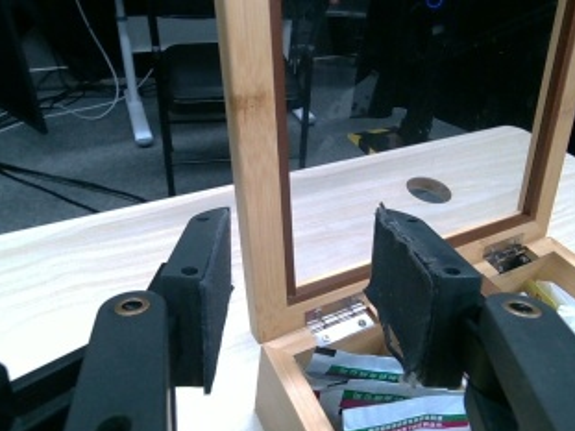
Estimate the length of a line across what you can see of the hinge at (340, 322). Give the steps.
Physical size ≈ 1.8 cm
Edge pixels: (332, 303), (346, 335)
Size in the image = √((346 - 332)² + (335 - 303)²) = 35 px
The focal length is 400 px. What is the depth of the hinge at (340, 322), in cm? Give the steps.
Distance from the camera = focal length × physical size / size in the image = 400 × 1.8 / 35 = 20.6 cm
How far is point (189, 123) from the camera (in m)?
1.745
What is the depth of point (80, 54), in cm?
185.6
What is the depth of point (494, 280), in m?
0.260
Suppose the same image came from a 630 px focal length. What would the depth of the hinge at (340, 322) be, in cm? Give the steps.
Distance from the camera = focal length × physical size / size in the image = 630 × 1.8 / 35 = 32.4 cm
